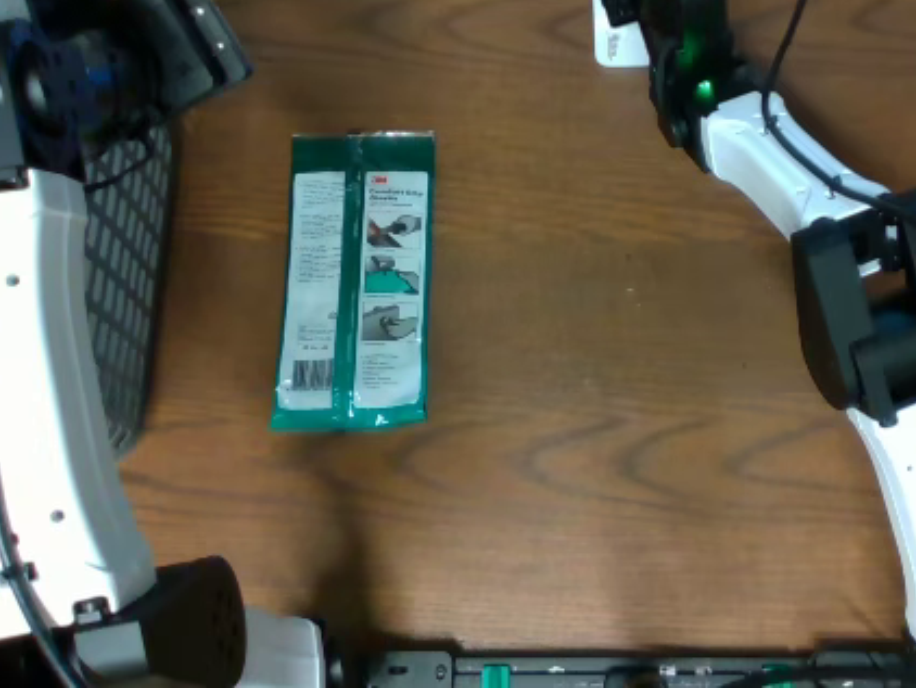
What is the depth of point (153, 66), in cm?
54.3
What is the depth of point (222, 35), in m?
0.57
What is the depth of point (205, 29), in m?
0.57
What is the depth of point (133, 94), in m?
0.52
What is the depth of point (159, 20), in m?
0.55
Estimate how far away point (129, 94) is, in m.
0.52
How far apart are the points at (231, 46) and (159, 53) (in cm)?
3.9
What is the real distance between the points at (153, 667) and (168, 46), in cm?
33.4
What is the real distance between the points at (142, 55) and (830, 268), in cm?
40.9
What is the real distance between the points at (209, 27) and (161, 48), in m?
0.03
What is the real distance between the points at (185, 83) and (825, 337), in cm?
40.9
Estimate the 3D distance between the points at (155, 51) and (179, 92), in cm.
2.5
